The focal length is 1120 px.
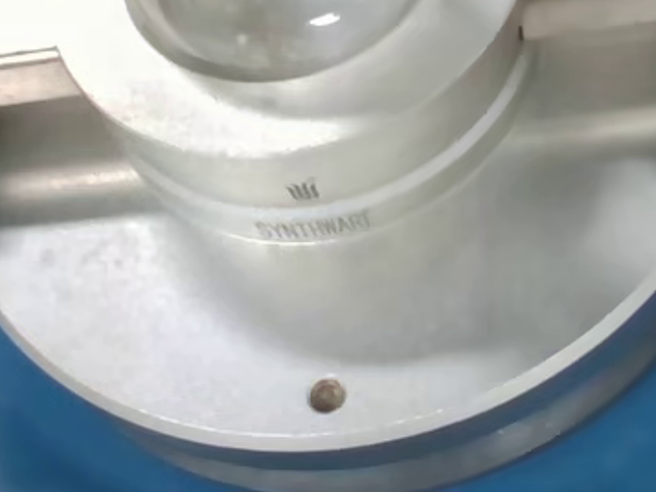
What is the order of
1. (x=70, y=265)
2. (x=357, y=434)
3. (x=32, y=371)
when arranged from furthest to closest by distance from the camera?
(x=32, y=371), (x=70, y=265), (x=357, y=434)

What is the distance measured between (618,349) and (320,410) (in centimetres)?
4.7

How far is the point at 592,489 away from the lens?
0.189 meters

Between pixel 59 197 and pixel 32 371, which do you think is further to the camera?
pixel 32 371

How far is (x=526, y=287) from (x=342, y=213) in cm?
3.0

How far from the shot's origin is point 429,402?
0.167m

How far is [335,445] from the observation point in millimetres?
166

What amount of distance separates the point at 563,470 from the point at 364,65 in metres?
0.078

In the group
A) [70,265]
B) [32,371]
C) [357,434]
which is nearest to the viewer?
[357,434]

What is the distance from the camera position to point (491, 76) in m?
0.167

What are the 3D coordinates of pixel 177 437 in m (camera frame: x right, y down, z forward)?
(-0.023, 0.029, 0.173)

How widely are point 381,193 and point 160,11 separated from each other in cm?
4.4

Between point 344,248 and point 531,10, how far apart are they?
4.8 cm

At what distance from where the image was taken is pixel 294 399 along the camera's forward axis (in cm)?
17.1

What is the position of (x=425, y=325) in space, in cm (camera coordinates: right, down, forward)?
(1.5, 1.2, 17.2)

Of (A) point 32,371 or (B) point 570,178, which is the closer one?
(B) point 570,178

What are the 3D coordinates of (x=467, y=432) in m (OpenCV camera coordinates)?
(0.021, 0.028, 0.172)

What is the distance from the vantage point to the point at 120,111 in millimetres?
169

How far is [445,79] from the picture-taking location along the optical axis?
0.525 ft

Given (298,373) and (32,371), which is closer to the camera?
(298,373)

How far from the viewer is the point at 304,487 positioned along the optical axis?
188 mm

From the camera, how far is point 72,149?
0.199 m

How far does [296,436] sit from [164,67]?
0.059 m
